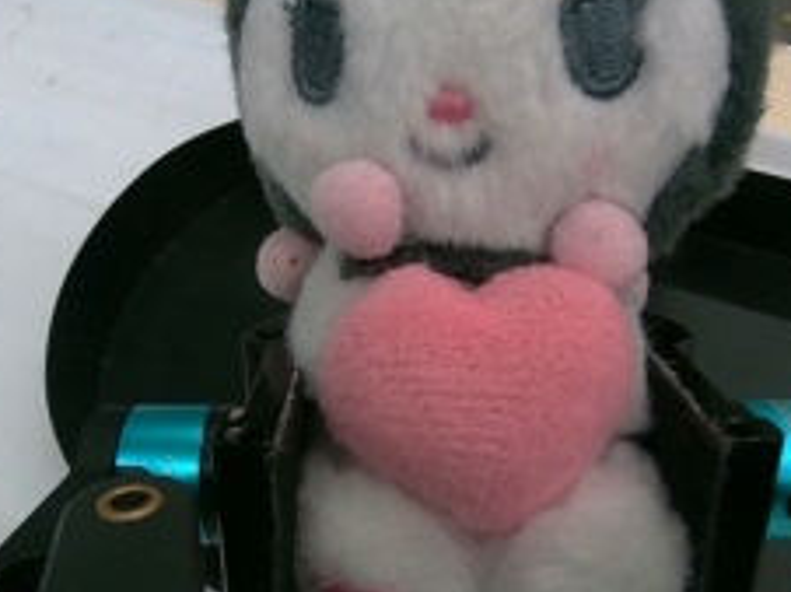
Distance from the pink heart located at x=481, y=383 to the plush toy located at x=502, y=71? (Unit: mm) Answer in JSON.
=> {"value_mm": 30}
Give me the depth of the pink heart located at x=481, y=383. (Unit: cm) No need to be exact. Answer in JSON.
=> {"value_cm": 7}
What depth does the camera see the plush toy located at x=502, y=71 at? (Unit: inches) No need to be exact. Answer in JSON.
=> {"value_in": 3}
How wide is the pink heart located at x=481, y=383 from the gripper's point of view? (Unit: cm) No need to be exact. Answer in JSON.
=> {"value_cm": 3}
